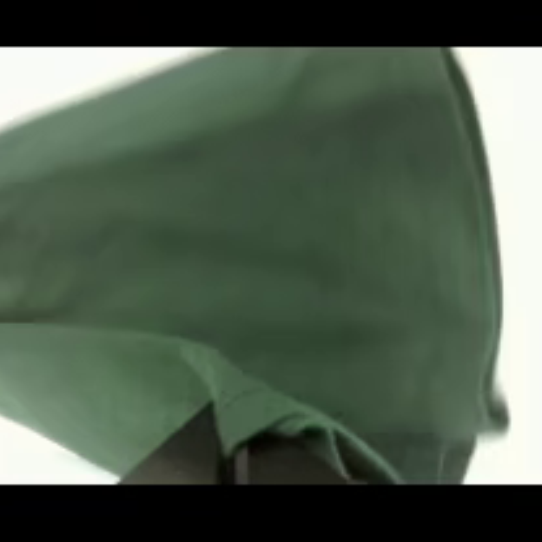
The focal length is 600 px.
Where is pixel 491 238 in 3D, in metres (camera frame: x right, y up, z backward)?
(0.078, 0.011, -0.221)

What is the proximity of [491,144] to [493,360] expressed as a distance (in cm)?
7.8

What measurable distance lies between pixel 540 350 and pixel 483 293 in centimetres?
2.7

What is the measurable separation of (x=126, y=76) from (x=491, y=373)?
0.701ft

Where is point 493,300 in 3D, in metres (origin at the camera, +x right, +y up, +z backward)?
(0.081, -0.011, -0.224)

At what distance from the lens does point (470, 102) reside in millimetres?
215

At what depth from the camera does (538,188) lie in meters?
0.208

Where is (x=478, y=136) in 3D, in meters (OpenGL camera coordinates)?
(0.071, 0.046, -0.216)

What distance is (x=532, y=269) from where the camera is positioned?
8.41 inches

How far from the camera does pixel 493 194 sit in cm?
21.7

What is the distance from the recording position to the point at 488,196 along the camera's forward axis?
0.219 metres

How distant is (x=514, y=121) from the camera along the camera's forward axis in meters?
0.208

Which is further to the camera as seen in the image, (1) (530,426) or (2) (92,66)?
(2) (92,66)

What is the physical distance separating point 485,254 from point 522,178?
29mm

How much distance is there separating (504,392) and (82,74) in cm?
25.2

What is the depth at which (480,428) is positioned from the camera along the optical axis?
0.236 meters

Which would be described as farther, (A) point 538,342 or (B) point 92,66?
(B) point 92,66

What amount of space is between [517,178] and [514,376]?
7.1 cm

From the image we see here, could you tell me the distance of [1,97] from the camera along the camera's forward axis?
1.145ft

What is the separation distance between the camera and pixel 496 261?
0.221m
